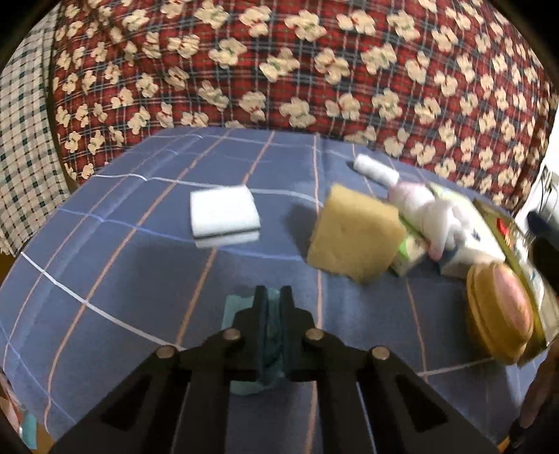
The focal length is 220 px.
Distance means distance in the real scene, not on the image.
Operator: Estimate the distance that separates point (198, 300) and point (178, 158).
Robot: approximately 10.1 inches
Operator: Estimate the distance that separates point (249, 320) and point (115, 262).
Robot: approximately 5.6 inches
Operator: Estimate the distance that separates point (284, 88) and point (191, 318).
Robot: approximately 17.0 inches
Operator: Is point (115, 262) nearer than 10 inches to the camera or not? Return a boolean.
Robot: true
